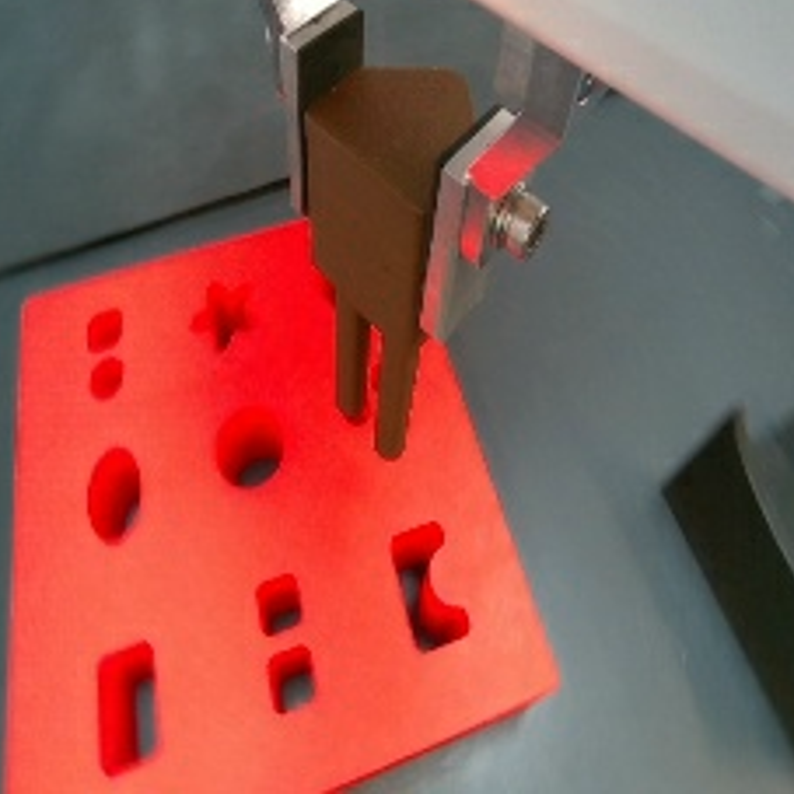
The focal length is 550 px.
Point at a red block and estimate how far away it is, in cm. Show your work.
Position in the image: (222, 582)
Edge pixels: (15, 508), (498, 508)
Size in pixels = 498 - 15 = 483 px
Real size: about 23.9 cm
Distance = focal length * real size / size in pixels = 550 * 23.9 / 483 = 27.2 cm
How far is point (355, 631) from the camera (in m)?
0.245
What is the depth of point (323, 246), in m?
0.150
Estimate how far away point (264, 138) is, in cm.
41.3
